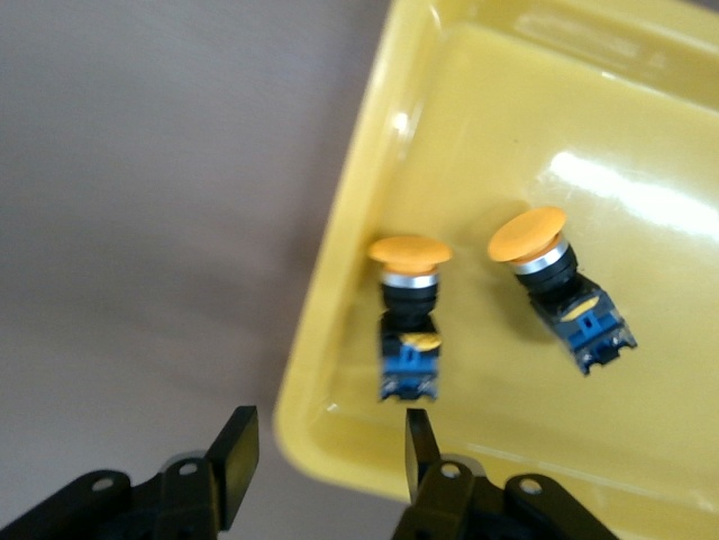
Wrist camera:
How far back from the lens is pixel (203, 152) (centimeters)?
about 21.8 cm
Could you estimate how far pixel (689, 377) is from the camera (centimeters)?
about 25.1 cm
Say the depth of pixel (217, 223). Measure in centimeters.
about 22.7 cm
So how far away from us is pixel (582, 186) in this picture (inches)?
about 8.7 in
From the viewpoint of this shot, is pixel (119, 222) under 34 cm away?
yep
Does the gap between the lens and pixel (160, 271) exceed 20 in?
nope
